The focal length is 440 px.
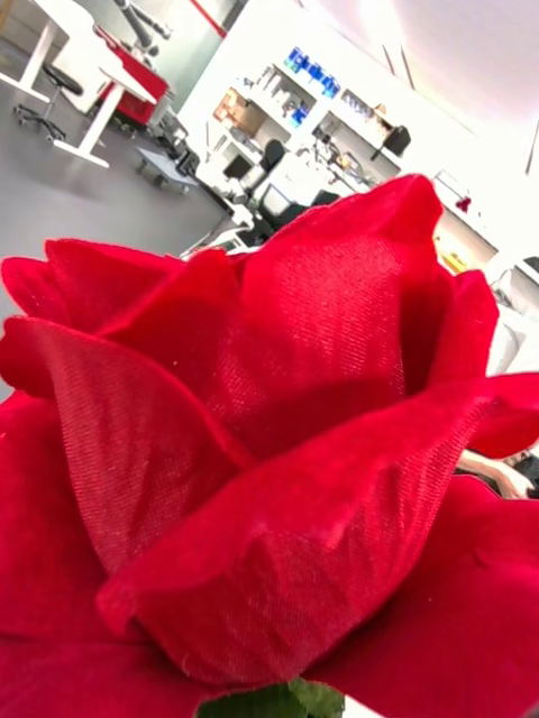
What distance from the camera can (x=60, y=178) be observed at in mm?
3552

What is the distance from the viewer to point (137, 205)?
13.755 feet

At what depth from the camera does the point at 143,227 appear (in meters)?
3.921

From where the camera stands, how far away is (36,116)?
4.028 m

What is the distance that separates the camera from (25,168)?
10.777 feet

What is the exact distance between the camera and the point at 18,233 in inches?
102.77
